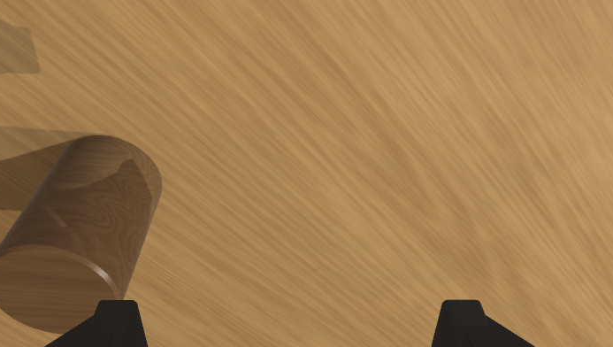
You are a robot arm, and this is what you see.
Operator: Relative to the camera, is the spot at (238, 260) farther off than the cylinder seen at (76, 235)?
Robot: Yes
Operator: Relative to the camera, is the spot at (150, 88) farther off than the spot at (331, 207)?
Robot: No
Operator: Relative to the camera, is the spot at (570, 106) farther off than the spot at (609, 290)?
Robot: No
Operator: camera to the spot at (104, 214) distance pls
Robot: Approximately 17.1 centimeters.
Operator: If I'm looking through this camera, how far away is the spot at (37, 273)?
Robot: The depth is 15.7 centimeters.
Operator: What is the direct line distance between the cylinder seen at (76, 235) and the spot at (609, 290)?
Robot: I get 25.4 centimeters.
